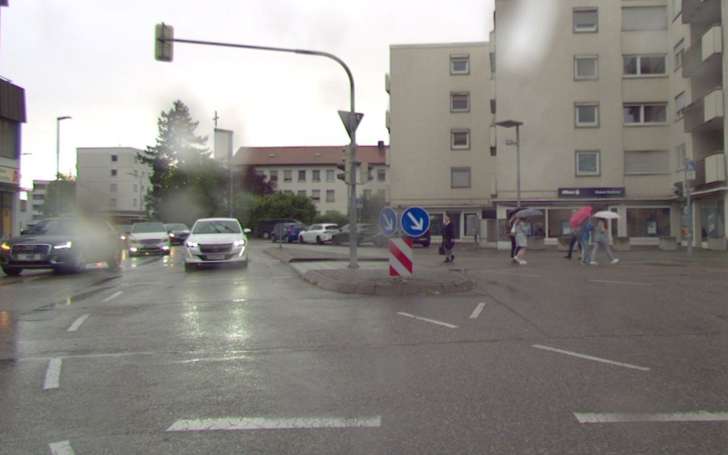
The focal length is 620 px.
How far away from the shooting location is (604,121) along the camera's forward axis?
34.3m

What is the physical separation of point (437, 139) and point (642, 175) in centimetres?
1603

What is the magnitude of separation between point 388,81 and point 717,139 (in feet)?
79.9

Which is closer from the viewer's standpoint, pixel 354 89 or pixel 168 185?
pixel 354 89

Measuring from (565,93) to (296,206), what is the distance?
36.1 meters

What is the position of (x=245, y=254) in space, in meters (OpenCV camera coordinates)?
(-3.40, 0.76, 18.94)

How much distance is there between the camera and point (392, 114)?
46.3m

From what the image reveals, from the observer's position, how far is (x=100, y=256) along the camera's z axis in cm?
1906

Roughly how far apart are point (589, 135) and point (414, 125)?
585 inches

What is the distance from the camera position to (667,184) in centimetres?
3367

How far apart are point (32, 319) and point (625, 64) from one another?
1329 inches

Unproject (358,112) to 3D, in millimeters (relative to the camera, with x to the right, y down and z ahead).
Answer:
(-103, -3123, 17309)

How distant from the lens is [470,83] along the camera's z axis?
45043 millimetres

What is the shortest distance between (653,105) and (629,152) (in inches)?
245

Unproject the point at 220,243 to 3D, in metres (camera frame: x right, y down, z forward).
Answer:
(-4.04, 0.43, 18.60)

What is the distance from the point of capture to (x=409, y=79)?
151 ft

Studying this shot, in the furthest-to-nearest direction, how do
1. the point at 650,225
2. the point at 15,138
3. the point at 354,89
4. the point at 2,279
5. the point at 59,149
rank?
the point at 59,149 > the point at 15,138 > the point at 650,225 > the point at 354,89 > the point at 2,279

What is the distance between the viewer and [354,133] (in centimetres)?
1706

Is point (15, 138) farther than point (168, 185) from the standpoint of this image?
No

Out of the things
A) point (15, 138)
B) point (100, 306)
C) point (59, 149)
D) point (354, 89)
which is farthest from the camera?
point (59, 149)

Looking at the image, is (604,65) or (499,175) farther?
(499,175)

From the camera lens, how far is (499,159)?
4030cm

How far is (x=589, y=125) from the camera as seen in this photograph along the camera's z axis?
113 ft
